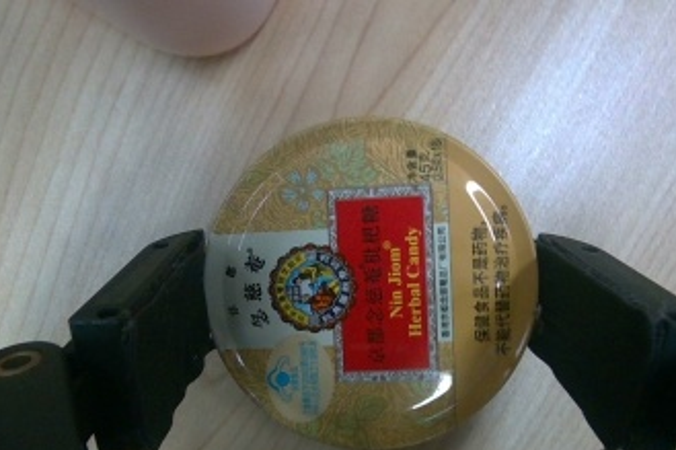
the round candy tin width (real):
0.064 m
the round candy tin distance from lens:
0.084 m
